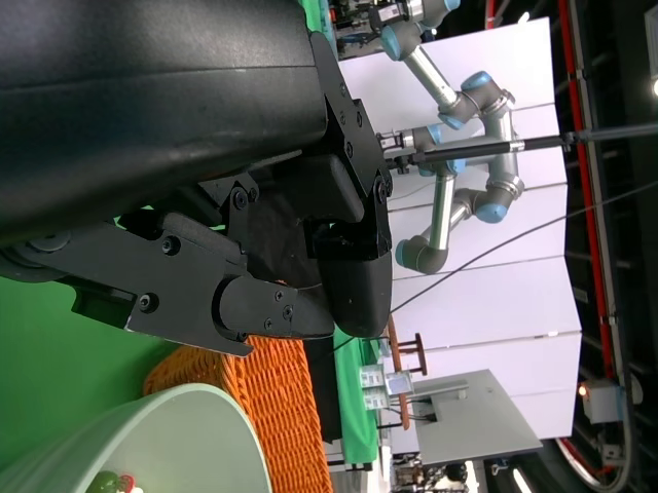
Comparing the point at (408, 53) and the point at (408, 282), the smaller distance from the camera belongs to the point at (408, 53).
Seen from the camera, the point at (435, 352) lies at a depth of 219 cm.
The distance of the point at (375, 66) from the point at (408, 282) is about 114 cm.
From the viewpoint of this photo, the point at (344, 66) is 199 cm away.
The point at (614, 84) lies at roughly 403 cm from the camera.
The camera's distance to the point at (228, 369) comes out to 24 cm.
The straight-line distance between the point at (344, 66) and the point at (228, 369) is 200 cm.
